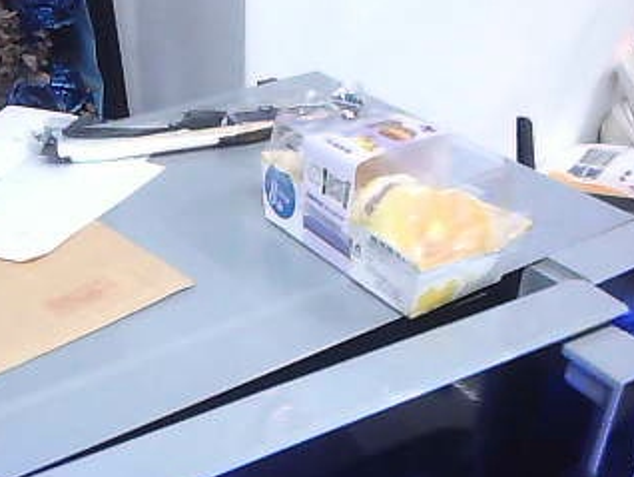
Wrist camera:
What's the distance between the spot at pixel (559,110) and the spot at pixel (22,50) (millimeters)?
Estimated: 679mm.
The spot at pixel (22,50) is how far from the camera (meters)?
0.724m.
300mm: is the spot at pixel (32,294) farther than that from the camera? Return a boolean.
true
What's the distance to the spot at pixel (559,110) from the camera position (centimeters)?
About 115.6cm from the camera.
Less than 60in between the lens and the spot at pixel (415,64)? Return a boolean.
true
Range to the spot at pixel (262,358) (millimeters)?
The depth is 405mm.
